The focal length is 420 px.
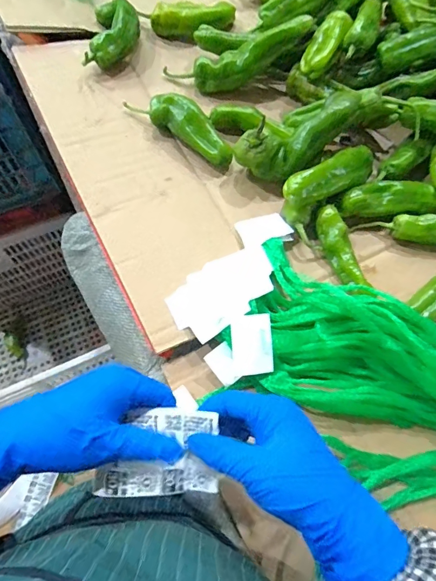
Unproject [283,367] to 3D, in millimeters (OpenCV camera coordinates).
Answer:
(67, 79, 432)

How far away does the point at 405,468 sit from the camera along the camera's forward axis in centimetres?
40.4

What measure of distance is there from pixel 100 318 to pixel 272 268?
214 mm

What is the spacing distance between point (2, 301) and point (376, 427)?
120.8 cm

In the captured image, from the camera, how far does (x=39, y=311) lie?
132.3cm

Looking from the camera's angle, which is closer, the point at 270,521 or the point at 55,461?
the point at 55,461

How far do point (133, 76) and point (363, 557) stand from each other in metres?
0.632

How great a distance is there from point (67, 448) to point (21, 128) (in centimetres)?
79.7

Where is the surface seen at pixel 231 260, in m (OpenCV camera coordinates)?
(0.015, -0.033, 0.467)

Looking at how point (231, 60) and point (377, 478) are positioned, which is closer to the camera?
point (377, 478)

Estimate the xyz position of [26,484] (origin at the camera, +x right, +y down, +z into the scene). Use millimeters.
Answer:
(-511, 520, 1123)

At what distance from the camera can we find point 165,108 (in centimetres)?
53.1

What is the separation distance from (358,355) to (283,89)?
406 mm

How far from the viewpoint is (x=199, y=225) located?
50.8cm

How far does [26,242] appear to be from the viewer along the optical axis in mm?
1169

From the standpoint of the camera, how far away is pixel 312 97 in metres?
0.573

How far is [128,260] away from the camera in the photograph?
0.472 meters

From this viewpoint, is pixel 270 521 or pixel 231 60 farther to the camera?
pixel 231 60

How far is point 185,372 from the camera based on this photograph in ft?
1.461

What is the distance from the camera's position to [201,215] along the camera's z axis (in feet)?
1.688

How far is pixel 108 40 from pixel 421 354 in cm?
55.8

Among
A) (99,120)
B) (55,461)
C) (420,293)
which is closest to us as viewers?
(55,461)

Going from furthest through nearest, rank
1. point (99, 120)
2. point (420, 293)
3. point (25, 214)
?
point (25, 214), point (99, 120), point (420, 293)
